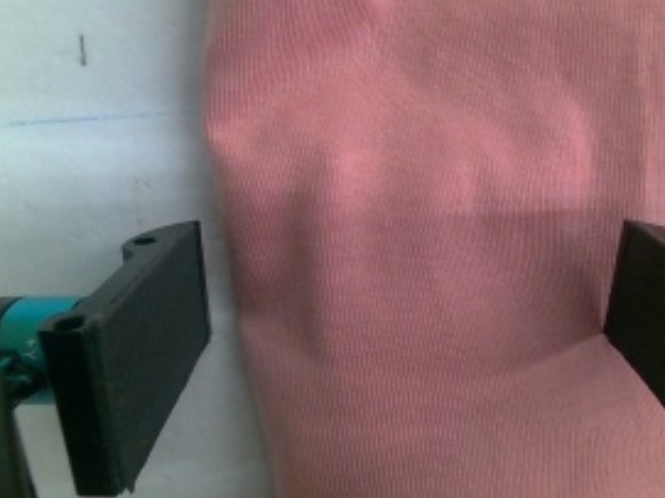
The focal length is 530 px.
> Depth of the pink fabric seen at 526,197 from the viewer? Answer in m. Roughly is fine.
0.09 meters.
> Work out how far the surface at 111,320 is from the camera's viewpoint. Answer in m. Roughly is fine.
0.06 meters.
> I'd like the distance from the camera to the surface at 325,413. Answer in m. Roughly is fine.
0.09 meters.
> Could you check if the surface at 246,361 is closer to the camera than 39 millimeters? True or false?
False.
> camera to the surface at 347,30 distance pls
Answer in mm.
88 millimeters.
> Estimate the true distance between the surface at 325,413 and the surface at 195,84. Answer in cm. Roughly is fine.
6 centimeters.
